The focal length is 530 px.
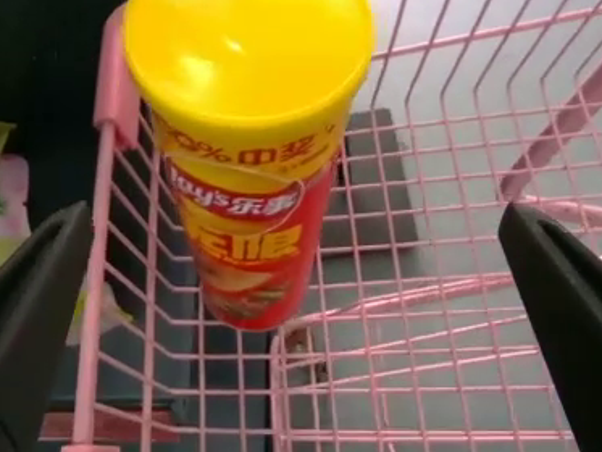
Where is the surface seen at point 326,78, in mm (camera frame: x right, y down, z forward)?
(7, -40, 147)

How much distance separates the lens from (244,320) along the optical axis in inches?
11.73

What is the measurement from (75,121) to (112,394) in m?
0.27

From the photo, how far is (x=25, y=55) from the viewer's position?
450 mm

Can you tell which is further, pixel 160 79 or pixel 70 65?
pixel 70 65

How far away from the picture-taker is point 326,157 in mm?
174

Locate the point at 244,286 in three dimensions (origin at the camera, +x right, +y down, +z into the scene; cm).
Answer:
(-2.7, 2.9, 25.1)

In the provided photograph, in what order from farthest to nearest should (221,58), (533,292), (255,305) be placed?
(255,305) > (221,58) > (533,292)

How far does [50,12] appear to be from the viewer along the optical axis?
414 mm

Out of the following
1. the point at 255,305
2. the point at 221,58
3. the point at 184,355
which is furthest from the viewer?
the point at 184,355

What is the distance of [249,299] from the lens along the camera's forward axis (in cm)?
26.8

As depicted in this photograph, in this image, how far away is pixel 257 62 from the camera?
0.15 meters

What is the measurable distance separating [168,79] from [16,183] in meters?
0.18

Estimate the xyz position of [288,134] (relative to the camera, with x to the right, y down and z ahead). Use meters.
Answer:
(-0.004, -0.025, 0.148)

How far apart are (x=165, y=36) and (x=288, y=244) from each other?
9.9cm

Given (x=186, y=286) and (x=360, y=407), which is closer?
(x=186, y=286)

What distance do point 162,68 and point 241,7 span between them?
3.0 centimetres

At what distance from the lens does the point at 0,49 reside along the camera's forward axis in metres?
0.44

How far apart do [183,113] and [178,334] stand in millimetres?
320

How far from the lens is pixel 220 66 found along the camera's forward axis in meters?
0.14

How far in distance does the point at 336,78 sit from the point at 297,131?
0.02 meters

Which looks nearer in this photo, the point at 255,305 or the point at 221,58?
the point at 221,58

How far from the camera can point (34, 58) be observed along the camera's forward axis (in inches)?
17.86
